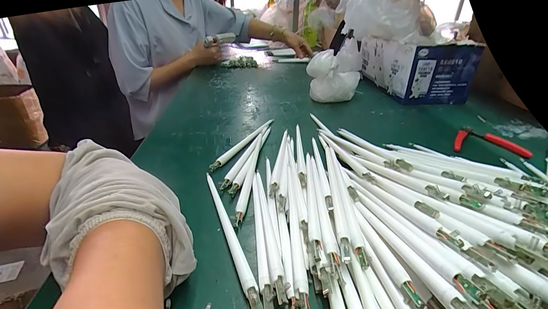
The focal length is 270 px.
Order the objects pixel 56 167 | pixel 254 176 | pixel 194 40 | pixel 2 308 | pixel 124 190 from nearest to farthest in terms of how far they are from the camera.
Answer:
1. pixel 124 190
2. pixel 56 167
3. pixel 254 176
4. pixel 2 308
5. pixel 194 40

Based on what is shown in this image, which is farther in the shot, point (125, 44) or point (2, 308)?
point (125, 44)

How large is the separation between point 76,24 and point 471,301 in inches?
51.98

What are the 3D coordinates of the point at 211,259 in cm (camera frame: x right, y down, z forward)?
(-5.9, 10.0, 26.0)

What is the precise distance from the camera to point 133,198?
0.185 metres

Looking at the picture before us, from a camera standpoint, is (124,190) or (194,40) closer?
(124,190)

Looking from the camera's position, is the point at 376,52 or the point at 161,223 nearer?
the point at 161,223

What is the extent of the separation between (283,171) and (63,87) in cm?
94.7

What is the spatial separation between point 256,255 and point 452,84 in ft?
2.070

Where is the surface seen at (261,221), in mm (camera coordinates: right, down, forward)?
(-14, 72, 295)

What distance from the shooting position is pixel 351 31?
82.9 cm

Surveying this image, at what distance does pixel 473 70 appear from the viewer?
63.2 centimetres

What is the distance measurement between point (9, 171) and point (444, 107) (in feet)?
2.467

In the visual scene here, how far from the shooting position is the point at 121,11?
720 millimetres

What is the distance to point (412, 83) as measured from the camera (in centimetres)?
62.7

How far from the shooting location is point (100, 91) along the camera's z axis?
968mm

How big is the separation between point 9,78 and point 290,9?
7.186 feet

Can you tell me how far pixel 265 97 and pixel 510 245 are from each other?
0.572 meters

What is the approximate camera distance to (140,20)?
806mm

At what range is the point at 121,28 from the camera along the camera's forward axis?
75.9 cm

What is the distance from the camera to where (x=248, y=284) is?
22.3 centimetres

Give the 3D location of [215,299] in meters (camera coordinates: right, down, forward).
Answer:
(-0.048, 0.117, 0.222)

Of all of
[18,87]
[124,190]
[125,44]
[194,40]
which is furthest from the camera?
[18,87]
